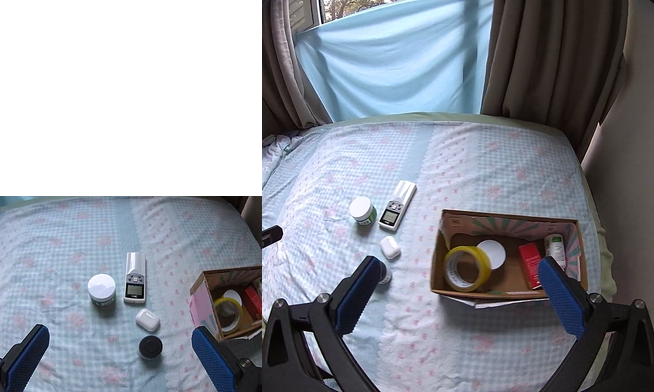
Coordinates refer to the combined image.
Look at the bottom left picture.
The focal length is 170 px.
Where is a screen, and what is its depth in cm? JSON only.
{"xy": [135, 290], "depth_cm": 44.9}
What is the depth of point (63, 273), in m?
0.48
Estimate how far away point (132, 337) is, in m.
0.40
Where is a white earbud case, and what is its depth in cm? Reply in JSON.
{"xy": [147, 319], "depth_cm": 40.3}
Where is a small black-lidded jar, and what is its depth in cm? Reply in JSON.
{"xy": [150, 347], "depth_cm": 34.5}
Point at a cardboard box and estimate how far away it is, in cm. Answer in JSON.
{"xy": [204, 300], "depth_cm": 36.9}
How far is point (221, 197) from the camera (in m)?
0.77
